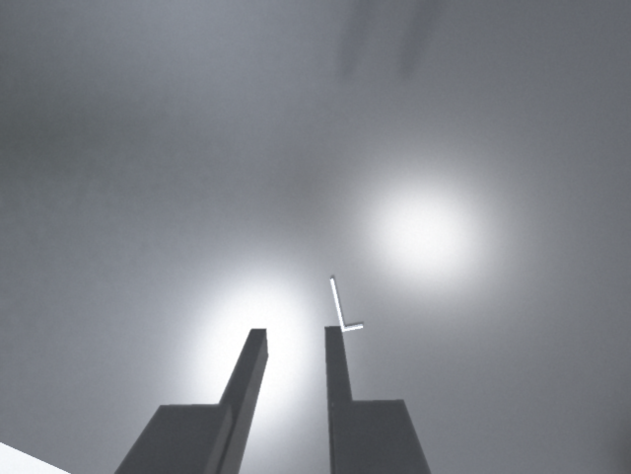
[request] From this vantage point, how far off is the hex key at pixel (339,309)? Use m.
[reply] 0.222
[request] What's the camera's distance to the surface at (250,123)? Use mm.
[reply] 191
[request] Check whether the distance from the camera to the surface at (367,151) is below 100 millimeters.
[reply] no
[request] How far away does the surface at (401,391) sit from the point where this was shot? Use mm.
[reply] 244
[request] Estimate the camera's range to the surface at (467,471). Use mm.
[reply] 267
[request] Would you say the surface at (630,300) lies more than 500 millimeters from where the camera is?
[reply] no
